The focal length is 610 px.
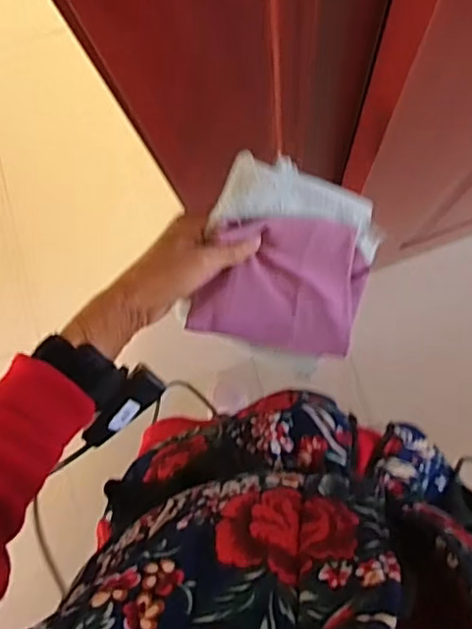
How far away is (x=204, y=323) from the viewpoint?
50.0cm

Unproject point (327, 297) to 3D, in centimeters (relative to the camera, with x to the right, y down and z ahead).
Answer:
(7.9, -1.6, 52.1)

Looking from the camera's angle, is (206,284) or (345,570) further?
(206,284)

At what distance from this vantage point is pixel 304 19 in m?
0.386

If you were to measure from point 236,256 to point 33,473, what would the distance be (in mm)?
215

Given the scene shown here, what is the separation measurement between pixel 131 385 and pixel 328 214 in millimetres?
214

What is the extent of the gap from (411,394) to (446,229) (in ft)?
2.576

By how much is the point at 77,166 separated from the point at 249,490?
1231 millimetres

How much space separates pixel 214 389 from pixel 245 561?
1127 mm

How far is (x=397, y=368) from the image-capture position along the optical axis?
6.016 ft

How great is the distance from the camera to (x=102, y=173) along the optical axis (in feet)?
4.617

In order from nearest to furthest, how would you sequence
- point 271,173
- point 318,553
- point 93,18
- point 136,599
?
1. point 136,599
2. point 318,553
3. point 93,18
4. point 271,173

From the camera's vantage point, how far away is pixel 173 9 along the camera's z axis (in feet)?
1.184

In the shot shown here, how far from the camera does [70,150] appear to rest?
1432 mm

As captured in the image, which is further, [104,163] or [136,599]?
[104,163]

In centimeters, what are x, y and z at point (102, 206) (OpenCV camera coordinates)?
(-30.9, -25.6, 142.1)

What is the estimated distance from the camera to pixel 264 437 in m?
0.477

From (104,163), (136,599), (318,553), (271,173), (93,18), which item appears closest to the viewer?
(136,599)

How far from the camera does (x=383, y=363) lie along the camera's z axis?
6.015 ft

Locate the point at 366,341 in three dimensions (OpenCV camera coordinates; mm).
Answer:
(395, 78, 1823)

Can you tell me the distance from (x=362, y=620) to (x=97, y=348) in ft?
0.925

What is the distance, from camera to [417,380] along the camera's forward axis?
183.7cm
